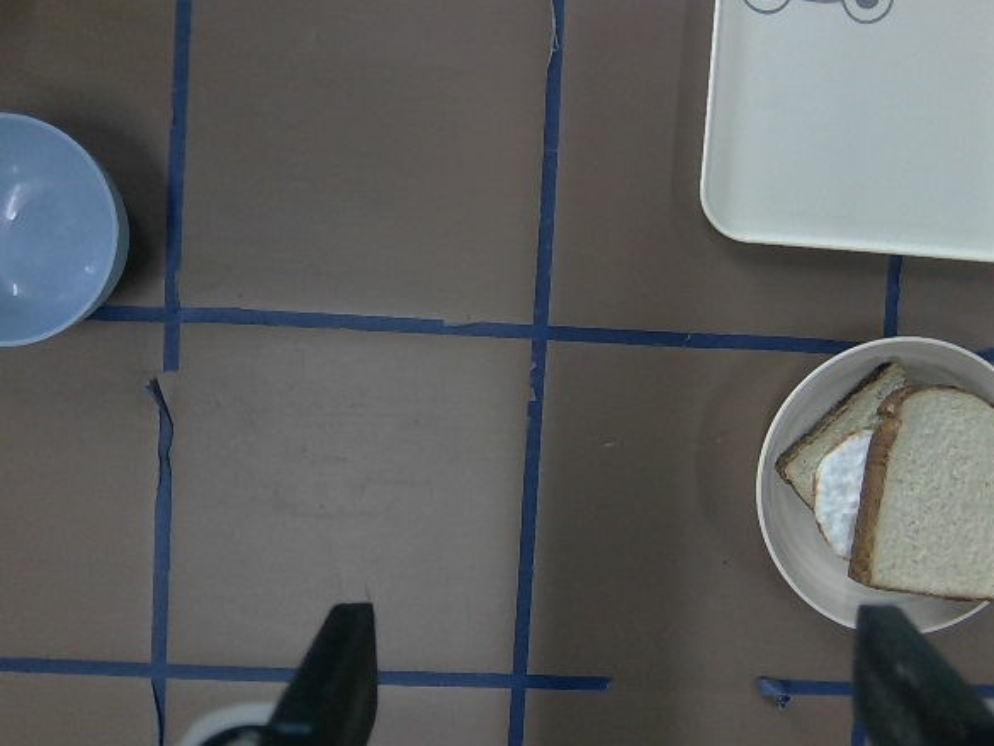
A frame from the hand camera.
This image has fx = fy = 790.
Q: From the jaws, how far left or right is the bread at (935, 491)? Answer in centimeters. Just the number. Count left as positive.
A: -23.6
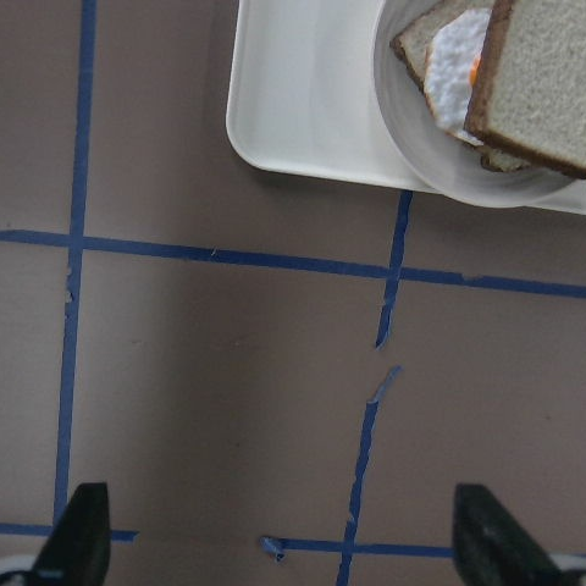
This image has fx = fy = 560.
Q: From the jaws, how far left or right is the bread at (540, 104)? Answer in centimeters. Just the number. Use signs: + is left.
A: -18.9
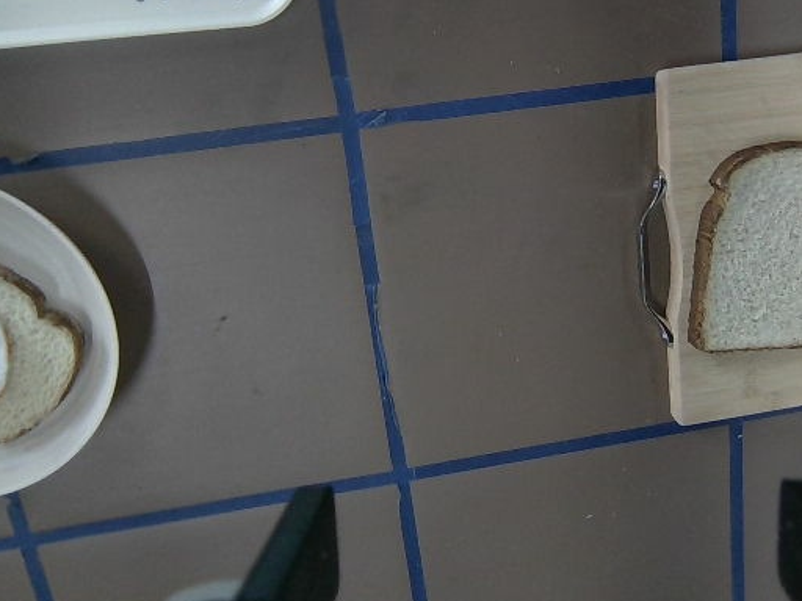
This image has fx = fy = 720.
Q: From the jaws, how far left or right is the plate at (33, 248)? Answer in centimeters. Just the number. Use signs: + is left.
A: 27.8
